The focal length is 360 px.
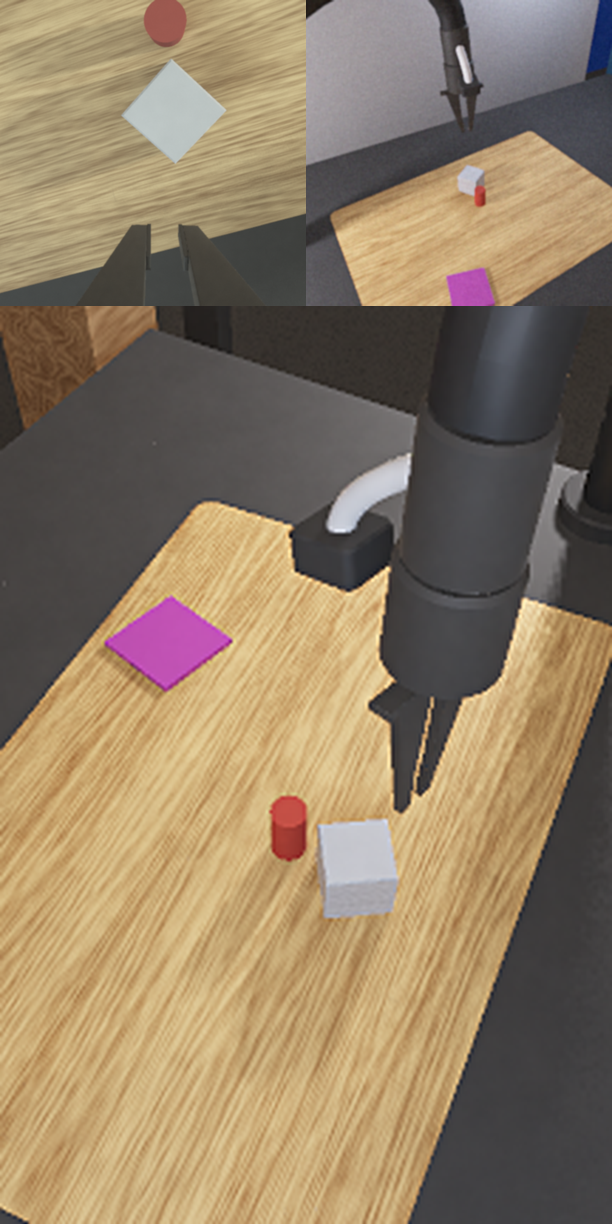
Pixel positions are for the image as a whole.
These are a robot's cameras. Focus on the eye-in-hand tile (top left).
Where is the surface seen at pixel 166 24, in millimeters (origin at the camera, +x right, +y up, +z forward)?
(9, 80, 228)

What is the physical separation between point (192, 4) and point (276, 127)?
11.3 cm

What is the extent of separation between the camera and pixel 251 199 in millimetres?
296

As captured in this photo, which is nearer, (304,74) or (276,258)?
(304,74)

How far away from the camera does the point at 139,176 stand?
0.298 meters

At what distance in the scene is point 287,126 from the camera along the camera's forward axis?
282mm

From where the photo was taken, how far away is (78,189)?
0.995ft

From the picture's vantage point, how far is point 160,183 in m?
0.298

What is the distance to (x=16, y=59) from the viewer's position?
28.3cm

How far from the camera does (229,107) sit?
0.923 feet

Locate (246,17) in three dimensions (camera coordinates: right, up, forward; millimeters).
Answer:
(68, 99, 267)

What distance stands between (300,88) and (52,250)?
244 millimetres

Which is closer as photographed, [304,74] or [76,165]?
[304,74]

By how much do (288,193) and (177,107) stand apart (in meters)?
0.126

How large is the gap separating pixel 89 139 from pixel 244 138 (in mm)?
123

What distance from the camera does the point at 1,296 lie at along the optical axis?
0.331m
